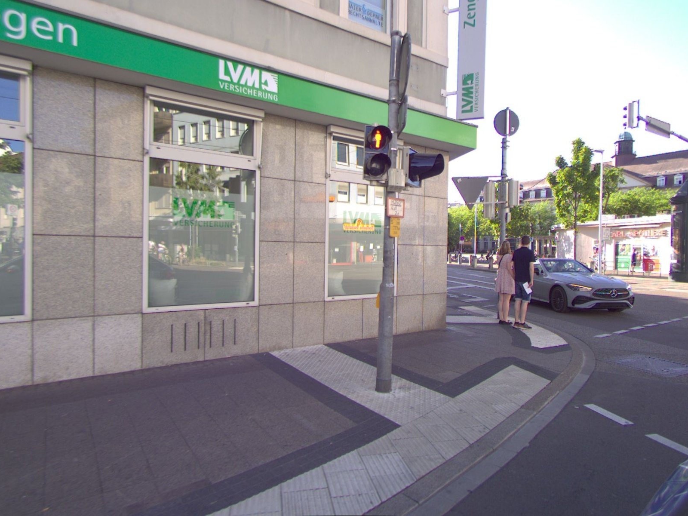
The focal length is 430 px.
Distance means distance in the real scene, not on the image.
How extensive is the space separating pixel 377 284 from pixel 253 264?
2339 millimetres

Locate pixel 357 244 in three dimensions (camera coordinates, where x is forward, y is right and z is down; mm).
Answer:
(6871, 213, -220)

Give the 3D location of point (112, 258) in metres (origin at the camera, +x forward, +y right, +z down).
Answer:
(4.93, -2.64, 0.01)

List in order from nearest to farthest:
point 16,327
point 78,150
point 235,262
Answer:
point 16,327 < point 78,150 < point 235,262

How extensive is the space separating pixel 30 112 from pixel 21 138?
287 mm

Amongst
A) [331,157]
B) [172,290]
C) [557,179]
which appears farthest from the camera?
[557,179]

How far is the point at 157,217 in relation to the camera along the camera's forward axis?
17.2 feet

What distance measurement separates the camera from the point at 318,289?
6.48 m

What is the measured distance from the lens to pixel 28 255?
452cm

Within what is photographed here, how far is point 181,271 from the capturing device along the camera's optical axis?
5413 millimetres

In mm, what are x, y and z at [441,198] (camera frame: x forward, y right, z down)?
(7941, 1825, -1064)

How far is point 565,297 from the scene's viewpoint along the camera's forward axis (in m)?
10.9

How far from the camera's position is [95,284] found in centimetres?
484

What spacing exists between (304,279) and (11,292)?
341cm

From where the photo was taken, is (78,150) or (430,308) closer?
(78,150)

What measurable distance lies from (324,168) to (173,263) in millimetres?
2559

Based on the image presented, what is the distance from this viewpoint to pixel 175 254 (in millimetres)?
5354

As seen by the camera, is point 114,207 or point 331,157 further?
point 331,157

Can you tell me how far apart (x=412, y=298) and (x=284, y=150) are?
334 cm

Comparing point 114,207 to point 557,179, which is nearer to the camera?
point 114,207

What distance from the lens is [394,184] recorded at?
4461 mm

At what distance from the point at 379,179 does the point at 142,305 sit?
314 cm

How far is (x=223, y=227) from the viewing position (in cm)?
566
